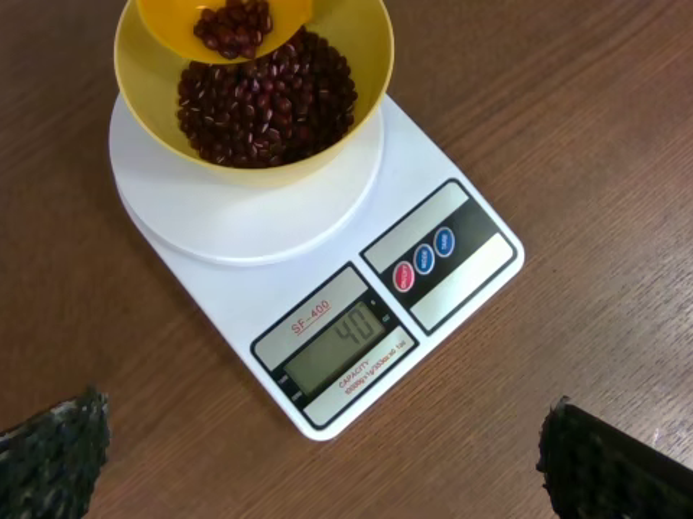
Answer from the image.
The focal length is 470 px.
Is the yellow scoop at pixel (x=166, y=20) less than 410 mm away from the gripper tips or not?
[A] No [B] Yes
B
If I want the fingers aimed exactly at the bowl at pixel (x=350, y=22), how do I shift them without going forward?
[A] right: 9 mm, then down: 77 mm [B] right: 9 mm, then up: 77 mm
B
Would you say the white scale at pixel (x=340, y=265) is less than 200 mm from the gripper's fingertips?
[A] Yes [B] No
A
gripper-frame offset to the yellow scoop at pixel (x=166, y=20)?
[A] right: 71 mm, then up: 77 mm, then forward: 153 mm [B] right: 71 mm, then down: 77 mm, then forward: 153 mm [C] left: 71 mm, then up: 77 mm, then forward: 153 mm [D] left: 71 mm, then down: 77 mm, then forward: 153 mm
C
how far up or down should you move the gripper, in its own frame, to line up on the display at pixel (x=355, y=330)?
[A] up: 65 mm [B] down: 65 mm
B
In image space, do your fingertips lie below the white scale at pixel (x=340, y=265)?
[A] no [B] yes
B
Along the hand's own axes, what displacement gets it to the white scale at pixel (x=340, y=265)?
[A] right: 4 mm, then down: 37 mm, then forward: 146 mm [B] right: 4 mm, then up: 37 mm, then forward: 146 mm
A
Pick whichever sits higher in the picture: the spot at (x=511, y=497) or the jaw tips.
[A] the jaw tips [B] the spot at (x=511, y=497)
A
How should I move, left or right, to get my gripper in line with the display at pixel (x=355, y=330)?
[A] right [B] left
A
